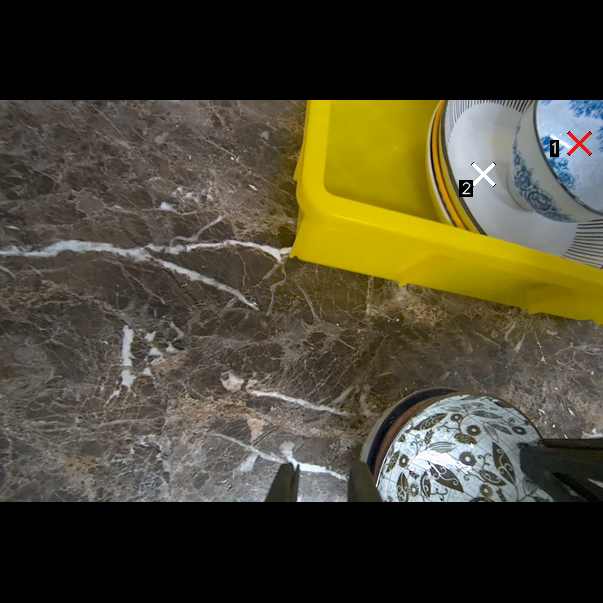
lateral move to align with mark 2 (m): right 0.16
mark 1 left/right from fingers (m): right 0.25
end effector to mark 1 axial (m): 0.25
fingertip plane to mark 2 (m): 0.24
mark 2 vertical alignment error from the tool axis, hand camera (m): up 0.08
